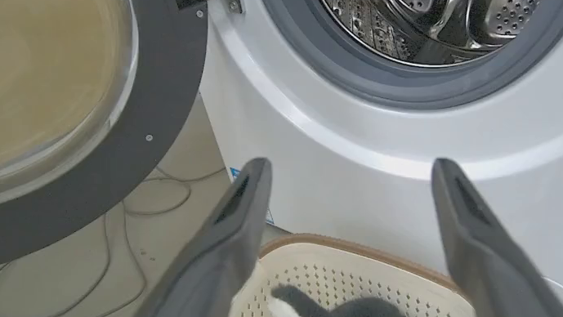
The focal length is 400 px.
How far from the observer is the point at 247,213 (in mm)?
90

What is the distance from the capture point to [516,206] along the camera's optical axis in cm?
38.1

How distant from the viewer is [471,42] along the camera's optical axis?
682mm

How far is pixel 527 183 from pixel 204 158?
2.560ft

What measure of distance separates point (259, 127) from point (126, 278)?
0.386m

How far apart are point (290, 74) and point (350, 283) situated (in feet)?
0.921

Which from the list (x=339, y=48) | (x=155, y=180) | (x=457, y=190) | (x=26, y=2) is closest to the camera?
(x=457, y=190)

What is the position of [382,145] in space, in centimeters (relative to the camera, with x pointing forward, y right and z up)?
(47.0, 12.1, 1.6)

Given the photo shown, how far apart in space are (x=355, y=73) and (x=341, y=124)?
7.2 cm

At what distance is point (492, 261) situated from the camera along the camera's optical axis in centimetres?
7.2

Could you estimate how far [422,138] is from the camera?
431mm

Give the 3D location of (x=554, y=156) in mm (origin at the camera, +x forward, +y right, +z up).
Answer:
(331, 247, 1)

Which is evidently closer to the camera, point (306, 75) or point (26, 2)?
point (26, 2)

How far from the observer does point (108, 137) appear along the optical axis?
47.7 cm

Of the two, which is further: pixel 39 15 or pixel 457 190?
pixel 39 15

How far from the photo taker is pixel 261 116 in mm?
561

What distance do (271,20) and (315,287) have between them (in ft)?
1.163

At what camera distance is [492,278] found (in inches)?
2.75

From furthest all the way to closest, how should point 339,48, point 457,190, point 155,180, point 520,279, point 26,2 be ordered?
point 155,180 → point 339,48 → point 26,2 → point 457,190 → point 520,279

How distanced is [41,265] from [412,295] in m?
0.698

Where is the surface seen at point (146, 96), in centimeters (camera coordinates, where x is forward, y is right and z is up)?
(48.4, -15.2, 7.1)

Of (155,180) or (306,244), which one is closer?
(306,244)

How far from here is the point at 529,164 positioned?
0.352 m
